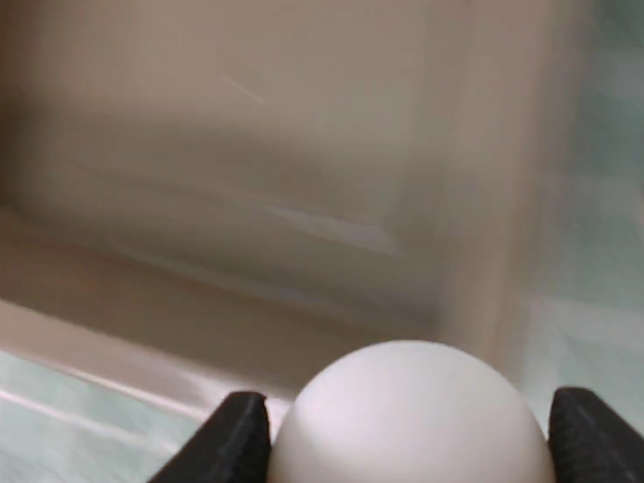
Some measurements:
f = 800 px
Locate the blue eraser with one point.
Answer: can't see any blue eraser
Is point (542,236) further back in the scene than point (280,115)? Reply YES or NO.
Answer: NO
